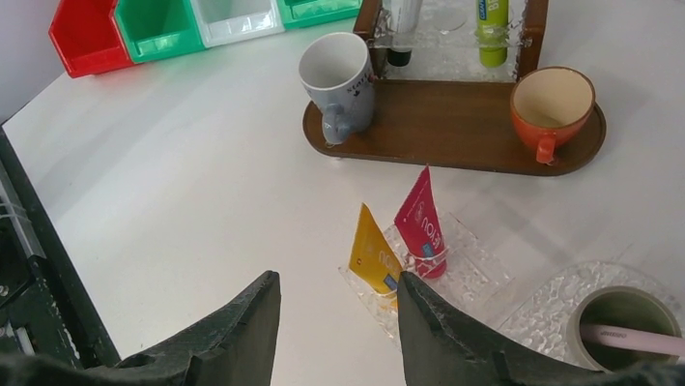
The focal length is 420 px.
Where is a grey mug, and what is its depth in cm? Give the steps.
Position in the image: (335, 62)
Edges: (323, 37), (361, 130)
Size in pixels = √((361 − 323)² + (130 − 37)²) = 100 px
Actual size ≈ 9.7 cm
Depth = focal length × actual size ÷ size in pixels = 420 × 9.7 ÷ 100 = 40.7 cm
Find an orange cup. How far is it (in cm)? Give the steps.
Position in the image: (555, 92)
Edges: (517, 84), (578, 131)
Size in pixels = √((578 − 517)² + (131 − 84)²) = 77 px
Actual size ≈ 6.6 cm
Depth = focal length × actual size ÷ size in pixels = 420 × 6.6 ÷ 77 = 36.0 cm
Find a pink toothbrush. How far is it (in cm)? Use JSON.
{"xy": [612, 336], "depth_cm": 30.3}
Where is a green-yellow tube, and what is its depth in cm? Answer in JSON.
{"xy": [498, 34], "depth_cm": 41.0}
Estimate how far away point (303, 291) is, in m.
0.43
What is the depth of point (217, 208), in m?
0.50
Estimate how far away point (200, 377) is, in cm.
6.3
